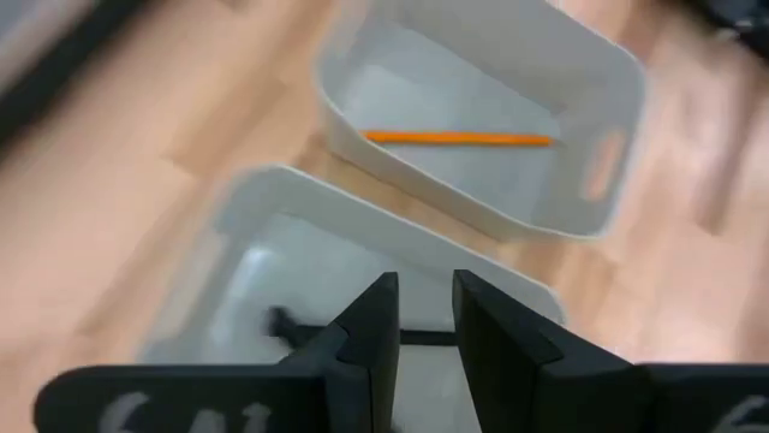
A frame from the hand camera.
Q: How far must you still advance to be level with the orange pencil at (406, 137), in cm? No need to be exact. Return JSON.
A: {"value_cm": 19}
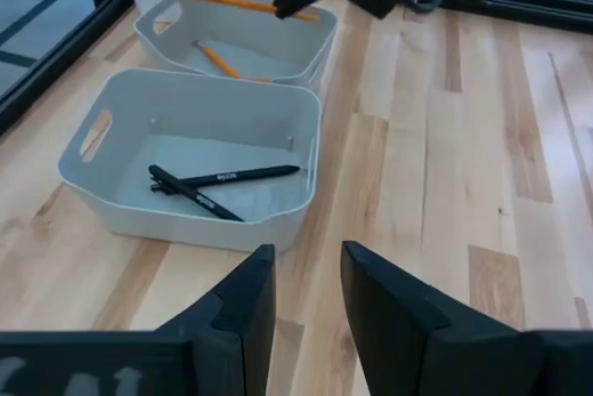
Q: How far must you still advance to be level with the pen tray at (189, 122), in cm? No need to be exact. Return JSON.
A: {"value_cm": 29}
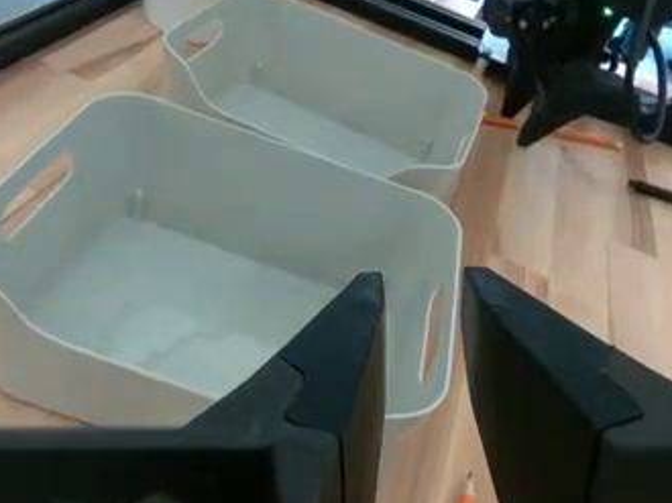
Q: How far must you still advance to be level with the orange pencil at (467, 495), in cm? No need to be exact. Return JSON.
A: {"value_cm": 14}
